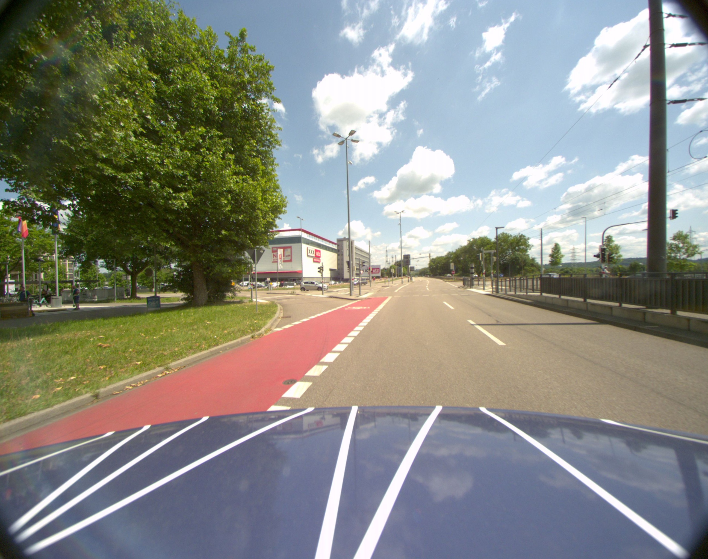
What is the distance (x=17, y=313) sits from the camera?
584 inches

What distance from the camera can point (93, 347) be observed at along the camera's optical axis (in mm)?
5593

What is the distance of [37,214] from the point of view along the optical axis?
9.49 meters

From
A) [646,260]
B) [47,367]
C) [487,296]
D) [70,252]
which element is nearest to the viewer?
[47,367]

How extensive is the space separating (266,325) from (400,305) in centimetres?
776

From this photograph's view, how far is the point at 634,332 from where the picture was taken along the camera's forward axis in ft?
19.3

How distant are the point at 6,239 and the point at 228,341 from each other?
175 feet

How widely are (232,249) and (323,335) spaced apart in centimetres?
1049

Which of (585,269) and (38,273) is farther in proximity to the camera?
(585,269)

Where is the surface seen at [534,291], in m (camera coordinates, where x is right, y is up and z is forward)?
(8.54, -0.43, 11.87)

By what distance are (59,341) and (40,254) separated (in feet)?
159

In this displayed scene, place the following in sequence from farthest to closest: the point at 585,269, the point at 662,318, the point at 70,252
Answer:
the point at 585,269 → the point at 70,252 → the point at 662,318

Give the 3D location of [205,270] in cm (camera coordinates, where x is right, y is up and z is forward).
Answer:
(-961, 73, 1599)

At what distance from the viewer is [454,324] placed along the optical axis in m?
8.20

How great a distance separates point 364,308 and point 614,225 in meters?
25.4

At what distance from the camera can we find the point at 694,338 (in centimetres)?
503

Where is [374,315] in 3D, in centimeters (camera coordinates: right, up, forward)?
(85, -145, 1096)

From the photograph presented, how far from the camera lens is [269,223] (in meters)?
16.1

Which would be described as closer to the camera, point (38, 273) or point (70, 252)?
point (70, 252)

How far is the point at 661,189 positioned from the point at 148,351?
514 inches

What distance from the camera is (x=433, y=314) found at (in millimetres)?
10330

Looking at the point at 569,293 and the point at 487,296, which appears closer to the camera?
the point at 569,293

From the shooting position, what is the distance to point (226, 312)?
11.9 meters
